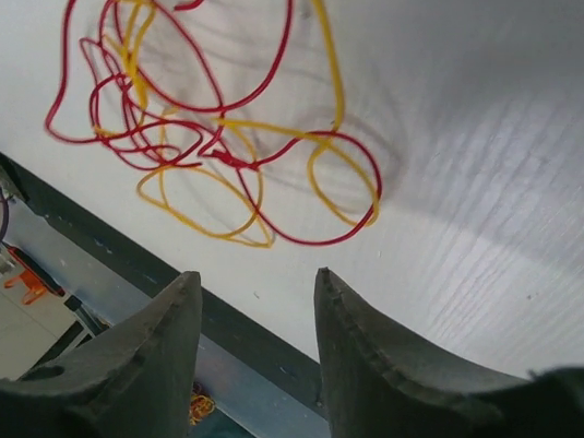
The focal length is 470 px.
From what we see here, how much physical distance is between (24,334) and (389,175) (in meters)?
3.047

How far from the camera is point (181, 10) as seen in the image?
0.537 ft

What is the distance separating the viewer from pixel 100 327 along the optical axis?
39.23 inches

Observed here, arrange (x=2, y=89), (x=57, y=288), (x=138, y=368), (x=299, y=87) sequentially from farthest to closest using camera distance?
(x=57, y=288) → (x=2, y=89) → (x=299, y=87) → (x=138, y=368)

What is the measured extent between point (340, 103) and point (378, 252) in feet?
0.242

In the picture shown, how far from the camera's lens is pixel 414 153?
15.2 cm

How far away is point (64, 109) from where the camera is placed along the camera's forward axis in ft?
0.919

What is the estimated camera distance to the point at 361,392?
7.7 centimetres

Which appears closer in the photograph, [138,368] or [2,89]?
[138,368]

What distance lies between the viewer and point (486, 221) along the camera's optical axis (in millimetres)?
155

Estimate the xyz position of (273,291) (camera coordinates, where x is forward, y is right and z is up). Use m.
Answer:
(0.295, -0.012, -0.045)

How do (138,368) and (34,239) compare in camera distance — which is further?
(34,239)

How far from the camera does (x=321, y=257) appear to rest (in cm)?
23.1

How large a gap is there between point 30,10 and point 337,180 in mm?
173

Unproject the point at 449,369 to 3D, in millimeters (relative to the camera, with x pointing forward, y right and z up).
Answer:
(72, 23, -22)

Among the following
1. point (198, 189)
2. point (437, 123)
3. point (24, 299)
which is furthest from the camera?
point (24, 299)

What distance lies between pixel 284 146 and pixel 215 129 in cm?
3.7

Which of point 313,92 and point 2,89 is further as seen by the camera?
point 2,89

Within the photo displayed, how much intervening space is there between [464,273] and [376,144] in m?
0.061

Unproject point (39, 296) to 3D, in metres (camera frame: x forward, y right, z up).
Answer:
(2.762, -1.537, -0.472)

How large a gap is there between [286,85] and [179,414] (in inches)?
4.33

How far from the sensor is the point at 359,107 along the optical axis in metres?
0.151

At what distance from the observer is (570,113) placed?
11.6 cm
